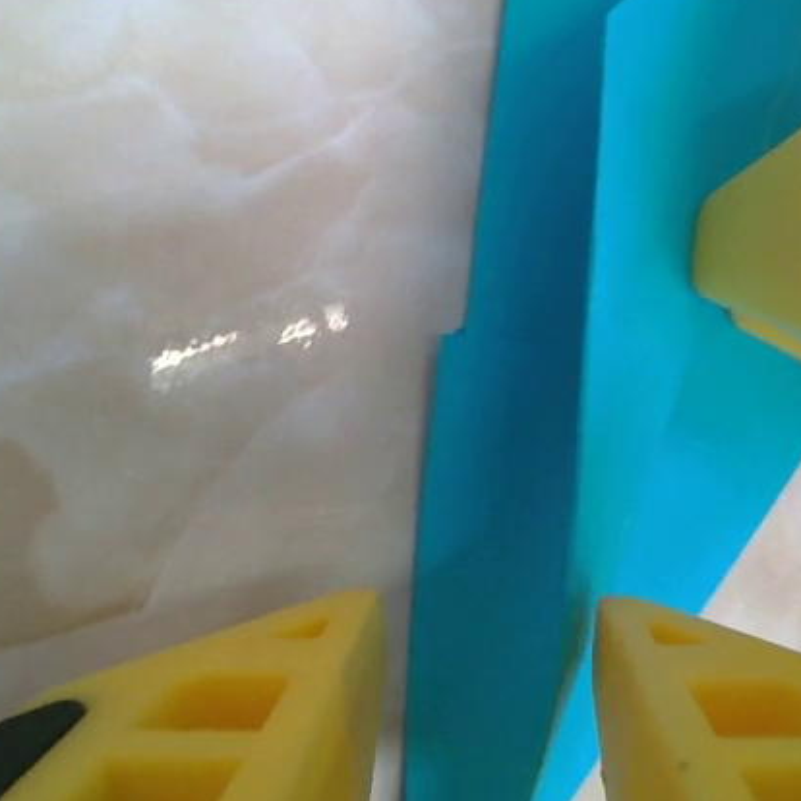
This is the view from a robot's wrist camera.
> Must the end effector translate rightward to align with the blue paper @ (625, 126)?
yep
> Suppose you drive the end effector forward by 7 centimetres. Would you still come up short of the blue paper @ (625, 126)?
nope
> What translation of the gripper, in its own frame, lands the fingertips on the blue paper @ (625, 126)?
right 2.0 centimetres, up 5.2 centimetres, forward 5.0 centimetres
